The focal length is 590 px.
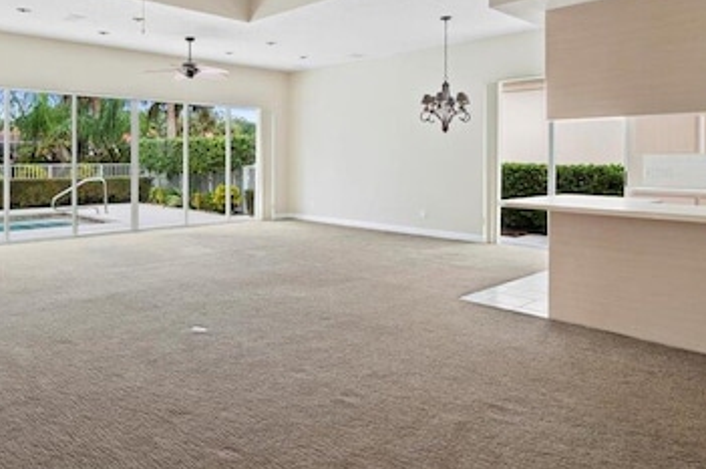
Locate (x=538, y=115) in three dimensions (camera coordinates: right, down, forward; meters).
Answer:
(2.92, -1.96, 9.71)

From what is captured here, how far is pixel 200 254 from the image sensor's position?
7530 millimetres

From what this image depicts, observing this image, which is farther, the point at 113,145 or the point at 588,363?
the point at 113,145

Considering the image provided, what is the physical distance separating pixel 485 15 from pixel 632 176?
8.39ft

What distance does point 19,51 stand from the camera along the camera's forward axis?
7.72 meters

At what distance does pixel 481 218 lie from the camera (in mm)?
9126

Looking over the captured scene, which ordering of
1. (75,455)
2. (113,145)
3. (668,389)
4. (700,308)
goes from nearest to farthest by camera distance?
(75,455) → (668,389) → (700,308) → (113,145)

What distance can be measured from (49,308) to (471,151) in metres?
6.45

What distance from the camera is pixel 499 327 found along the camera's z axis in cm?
476

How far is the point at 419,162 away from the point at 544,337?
5612mm

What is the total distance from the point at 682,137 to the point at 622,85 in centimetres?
270

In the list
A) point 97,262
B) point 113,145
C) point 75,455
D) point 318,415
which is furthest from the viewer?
point 113,145

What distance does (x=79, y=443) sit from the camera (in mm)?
2645

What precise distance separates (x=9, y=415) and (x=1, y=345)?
47.1 inches

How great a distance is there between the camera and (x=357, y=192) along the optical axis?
35.4 ft

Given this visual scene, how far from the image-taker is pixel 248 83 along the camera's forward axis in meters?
10.8

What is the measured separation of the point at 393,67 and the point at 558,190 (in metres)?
3.30

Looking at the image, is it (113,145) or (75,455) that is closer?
(75,455)

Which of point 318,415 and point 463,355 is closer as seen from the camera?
point 318,415

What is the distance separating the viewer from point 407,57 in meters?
9.75

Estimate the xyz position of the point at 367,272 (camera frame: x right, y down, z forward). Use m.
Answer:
(0.12, 0.39, 6.66)

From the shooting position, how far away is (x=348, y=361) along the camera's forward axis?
385cm

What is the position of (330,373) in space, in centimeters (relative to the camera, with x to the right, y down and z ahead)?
(-15, 80, 363)
